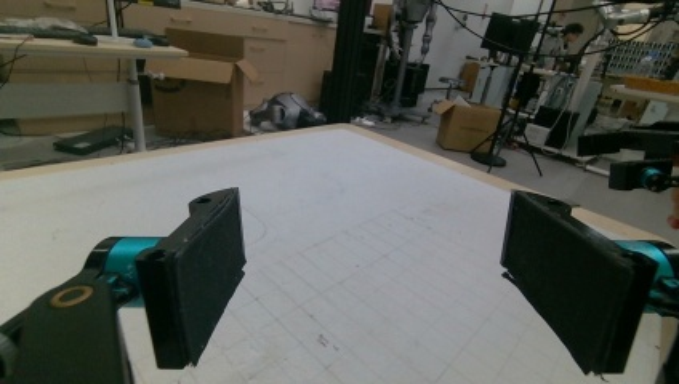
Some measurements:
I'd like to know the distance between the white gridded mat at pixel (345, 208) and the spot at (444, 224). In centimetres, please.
Estimated: 10.9cm.
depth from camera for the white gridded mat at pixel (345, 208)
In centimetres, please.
The camera is 37.9cm from the white gridded mat at pixel (345, 208).
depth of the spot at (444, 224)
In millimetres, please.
Looks like 376mm.
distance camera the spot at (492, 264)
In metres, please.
Roughly 0.318m.
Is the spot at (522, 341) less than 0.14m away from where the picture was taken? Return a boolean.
false
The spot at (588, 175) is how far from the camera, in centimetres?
It's roughly 279.7cm from the lens.
